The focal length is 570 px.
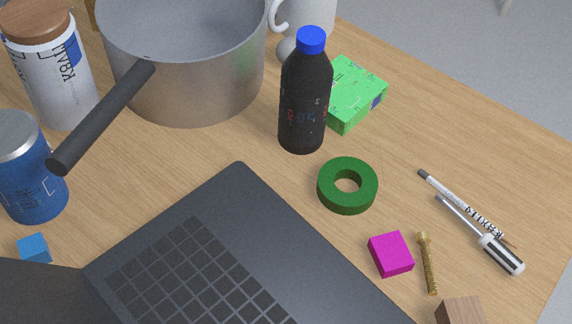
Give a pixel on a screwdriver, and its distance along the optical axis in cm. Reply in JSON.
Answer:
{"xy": [487, 241], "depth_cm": 60.9}

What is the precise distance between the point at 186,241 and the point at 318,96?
0.674ft

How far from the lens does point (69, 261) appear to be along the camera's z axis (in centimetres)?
59.3

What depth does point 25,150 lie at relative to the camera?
20.74 inches

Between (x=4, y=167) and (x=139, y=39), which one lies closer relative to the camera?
(x=4, y=167)

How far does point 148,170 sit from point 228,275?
6.64 inches

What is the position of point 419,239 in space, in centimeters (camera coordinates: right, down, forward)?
(14.2, 8.3, 61.3)

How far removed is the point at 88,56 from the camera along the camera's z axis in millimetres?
766

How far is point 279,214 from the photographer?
2.046ft

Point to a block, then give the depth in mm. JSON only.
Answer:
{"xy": [34, 249], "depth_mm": 573}

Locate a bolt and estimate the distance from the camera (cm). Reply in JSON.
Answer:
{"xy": [427, 261], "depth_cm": 59.8}

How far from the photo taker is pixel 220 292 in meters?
0.567

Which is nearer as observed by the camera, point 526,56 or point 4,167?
point 4,167

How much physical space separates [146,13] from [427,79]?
39.0cm

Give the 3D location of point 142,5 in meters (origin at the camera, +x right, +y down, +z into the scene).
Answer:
(-0.190, -0.208, 0.753)

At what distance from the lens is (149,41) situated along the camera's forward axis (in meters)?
0.784

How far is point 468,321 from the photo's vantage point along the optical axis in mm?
539

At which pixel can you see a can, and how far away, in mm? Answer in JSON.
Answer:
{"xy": [16, 165], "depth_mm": 530}

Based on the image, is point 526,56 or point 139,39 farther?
point 526,56

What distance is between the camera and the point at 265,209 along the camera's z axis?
0.626m

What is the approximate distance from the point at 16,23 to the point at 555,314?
1.253 meters
